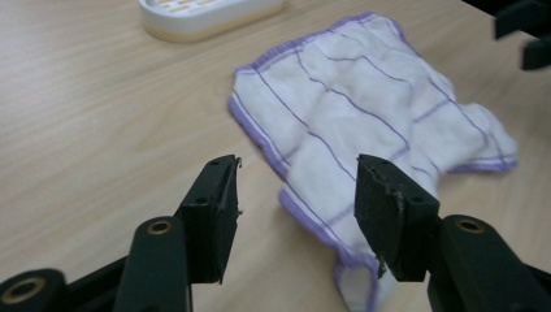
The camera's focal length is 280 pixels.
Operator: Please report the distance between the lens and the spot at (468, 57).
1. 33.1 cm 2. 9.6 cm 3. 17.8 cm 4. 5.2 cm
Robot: 1
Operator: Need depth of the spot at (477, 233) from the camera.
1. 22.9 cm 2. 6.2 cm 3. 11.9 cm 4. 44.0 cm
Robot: 2
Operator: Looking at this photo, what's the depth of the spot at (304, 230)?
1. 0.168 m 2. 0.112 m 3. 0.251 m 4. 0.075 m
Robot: 1
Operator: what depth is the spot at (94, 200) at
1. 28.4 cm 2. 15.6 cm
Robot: 2
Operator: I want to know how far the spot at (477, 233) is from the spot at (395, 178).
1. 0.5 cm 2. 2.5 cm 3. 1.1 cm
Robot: 2
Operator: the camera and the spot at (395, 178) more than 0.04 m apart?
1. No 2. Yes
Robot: 2
